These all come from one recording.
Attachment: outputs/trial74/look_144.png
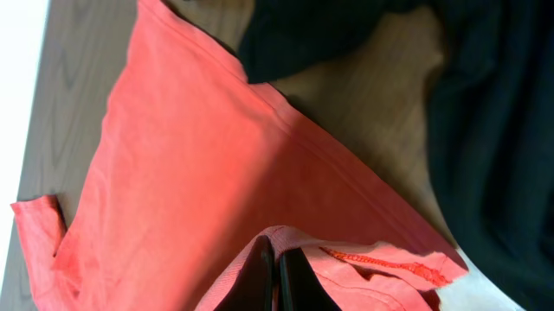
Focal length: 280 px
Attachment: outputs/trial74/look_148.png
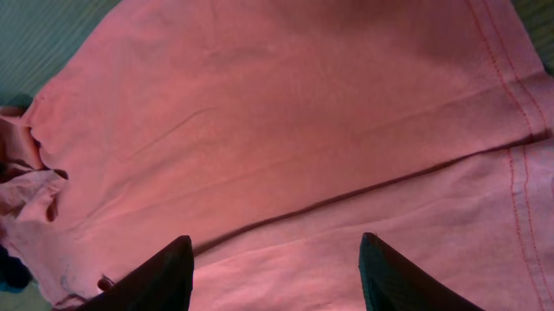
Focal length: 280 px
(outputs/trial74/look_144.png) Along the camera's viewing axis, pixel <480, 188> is 141 mm out.
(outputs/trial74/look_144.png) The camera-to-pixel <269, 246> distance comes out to 84 mm.
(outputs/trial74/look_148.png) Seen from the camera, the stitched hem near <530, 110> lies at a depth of 155 mm.
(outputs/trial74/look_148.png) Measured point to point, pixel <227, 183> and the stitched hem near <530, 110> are 214 mm apart.
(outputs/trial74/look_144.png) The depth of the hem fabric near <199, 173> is 270 mm.
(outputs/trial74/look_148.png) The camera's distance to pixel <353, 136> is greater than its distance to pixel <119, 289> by 137 mm.
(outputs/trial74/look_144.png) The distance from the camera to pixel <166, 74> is 278 mm.
